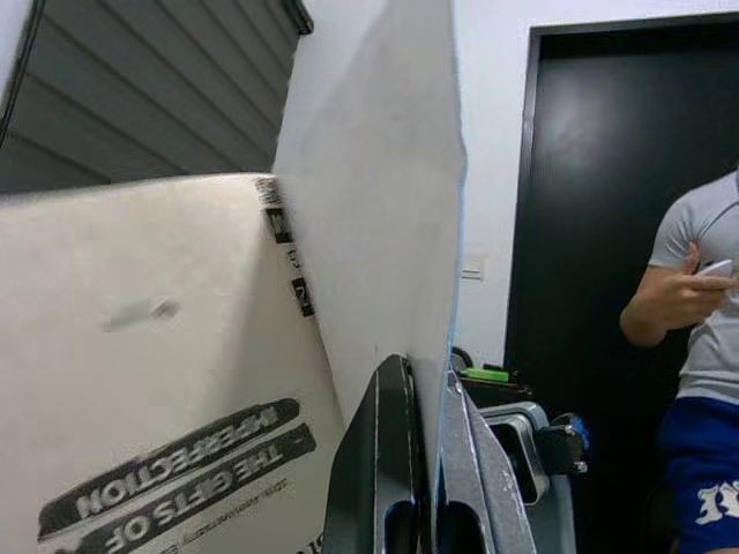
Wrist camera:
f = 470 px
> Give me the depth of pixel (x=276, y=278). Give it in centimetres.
roughly 15.0 cm
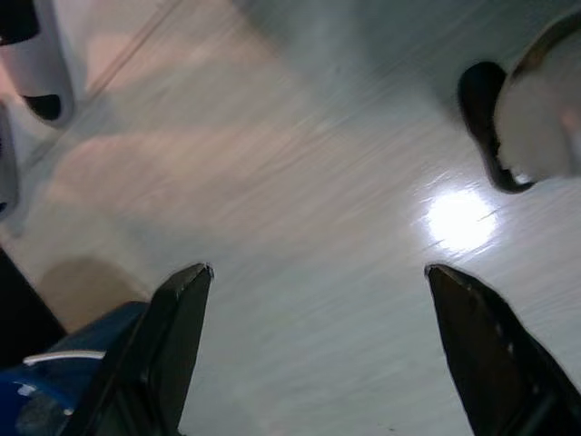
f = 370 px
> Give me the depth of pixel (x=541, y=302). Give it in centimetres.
roughly 51.1 cm
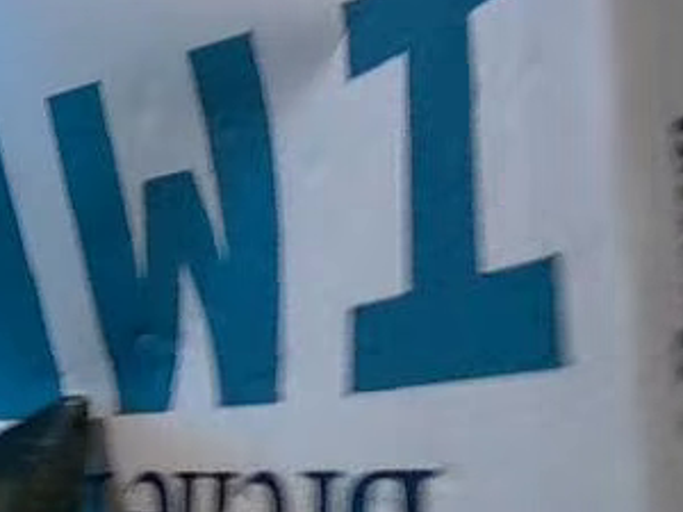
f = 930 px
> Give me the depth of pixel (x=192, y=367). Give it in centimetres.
roughly 10.2 cm
